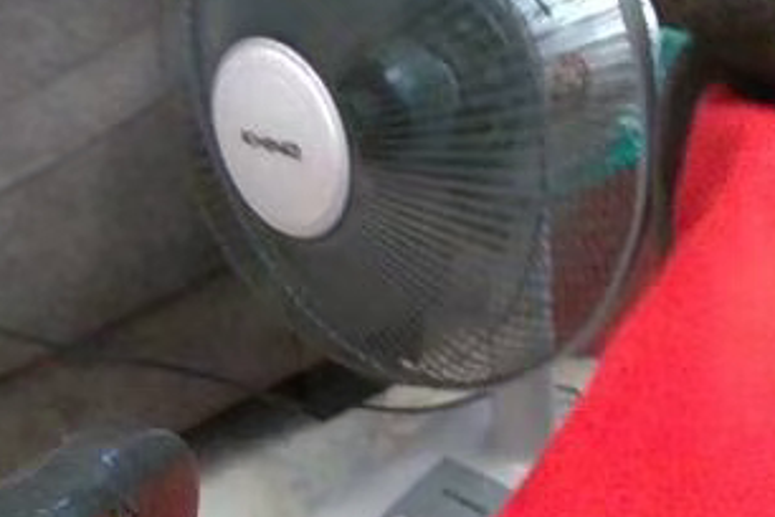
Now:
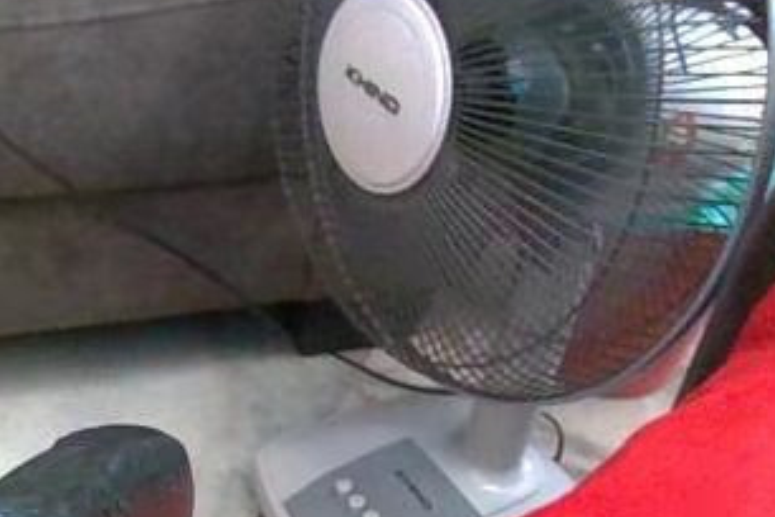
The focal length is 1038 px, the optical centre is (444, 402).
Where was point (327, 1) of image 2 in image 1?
[207, 85]
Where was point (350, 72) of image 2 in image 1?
[246, 136]
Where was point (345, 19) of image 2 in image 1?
[224, 91]
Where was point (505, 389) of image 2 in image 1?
[502, 369]
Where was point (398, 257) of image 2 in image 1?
[355, 286]
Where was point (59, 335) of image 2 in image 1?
hidden
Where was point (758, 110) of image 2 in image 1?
[618, 19]
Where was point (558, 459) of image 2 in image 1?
hidden
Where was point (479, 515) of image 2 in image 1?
hidden
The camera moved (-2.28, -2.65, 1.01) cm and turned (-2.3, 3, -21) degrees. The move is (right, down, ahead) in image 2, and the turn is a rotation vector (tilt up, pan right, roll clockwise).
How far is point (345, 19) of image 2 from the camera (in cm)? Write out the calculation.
Same point in image 1: (224, 91)
Lens distortion: small
With the camera's turn undone = (224, 91) rotated by (2.3, -3, 21) degrees = (302, -27)
Disparity in y = -27 − 19 = -46 px
Pixels from centre = -27 − 402 = -429 px
Depth = (focal length × move down − pixels from centre × move ahead) ÷ disparity = (1038 × (-2.65) − (-429) × 1.01) ÷ (-46) = (-2750.7 − (-433.29)) ÷ (-46) = -2317.41 ÷ (-46) = 50.4 cm
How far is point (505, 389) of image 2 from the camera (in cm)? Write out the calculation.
Same point in image 1: (502, 369)
Lens distortion: small
With the camera's turn undone = (502, 369) rotated by (2.3, -3, 21) degrees = (464, 341)
Disparity in y = 341 − 389 = -48 px
Pixels from centre = 341 − 402 = -61 px
Depth = (focal length × move down − pixels from centre × move ahead) ÷ disparity = (1038 × (-2.65) − (-61) × 1.01) ÷ (-48) = (-2750.7 − (-61.61)) ÷ (-48) = -2689.09 ÷ (-48) = 56.0 cm
